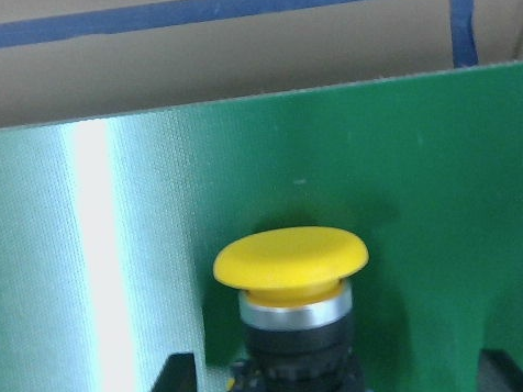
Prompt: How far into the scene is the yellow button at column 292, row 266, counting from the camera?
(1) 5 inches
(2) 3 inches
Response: 1

